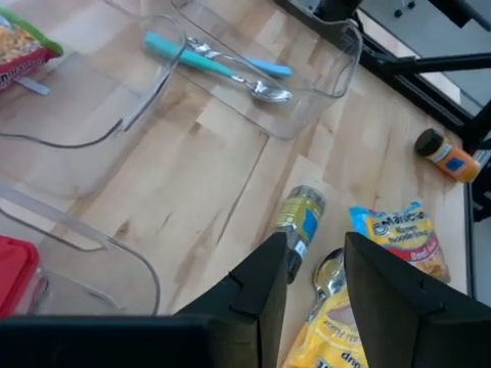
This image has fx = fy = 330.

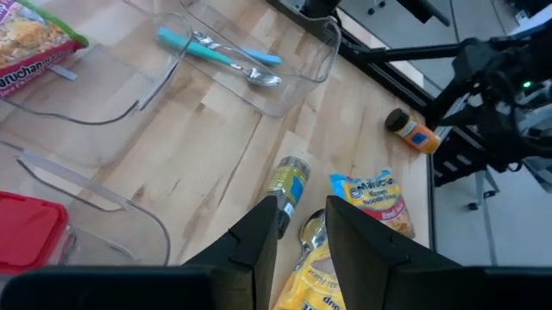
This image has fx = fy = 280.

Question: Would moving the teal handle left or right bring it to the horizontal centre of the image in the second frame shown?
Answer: right

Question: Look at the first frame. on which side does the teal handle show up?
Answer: left

